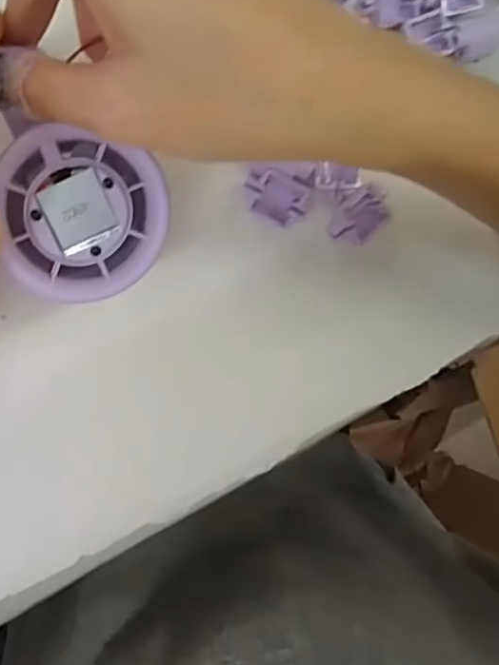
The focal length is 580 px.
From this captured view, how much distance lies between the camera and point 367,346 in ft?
0.85

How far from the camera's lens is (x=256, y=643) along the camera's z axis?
0.777 ft

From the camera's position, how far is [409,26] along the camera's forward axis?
0.836ft

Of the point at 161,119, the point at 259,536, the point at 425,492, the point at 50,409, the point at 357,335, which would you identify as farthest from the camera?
the point at 425,492

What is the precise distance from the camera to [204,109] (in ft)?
0.45

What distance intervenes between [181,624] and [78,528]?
2.40 inches

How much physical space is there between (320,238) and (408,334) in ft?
0.18

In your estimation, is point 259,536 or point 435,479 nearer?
point 259,536

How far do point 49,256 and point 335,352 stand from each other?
132 mm

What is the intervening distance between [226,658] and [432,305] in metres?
0.16

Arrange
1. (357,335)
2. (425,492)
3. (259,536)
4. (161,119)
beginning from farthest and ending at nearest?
(425,492) → (259,536) → (357,335) → (161,119)

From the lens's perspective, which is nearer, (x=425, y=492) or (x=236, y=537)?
(x=236, y=537)

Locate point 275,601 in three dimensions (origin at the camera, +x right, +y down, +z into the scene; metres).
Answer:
(0.006, 0.102, 0.253)

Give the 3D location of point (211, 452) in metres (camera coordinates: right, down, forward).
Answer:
(-0.018, 0.045, 0.241)

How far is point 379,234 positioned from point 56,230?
14.4 centimetres

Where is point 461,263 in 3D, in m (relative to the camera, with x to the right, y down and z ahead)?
(0.085, -0.033, 0.266)

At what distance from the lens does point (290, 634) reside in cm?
23.9

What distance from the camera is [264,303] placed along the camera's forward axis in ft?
0.81

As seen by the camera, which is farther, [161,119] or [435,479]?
[435,479]

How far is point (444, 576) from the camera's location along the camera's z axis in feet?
0.96

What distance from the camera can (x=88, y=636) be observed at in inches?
10.04

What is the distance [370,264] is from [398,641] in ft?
0.45

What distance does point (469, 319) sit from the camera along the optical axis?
0.879 ft
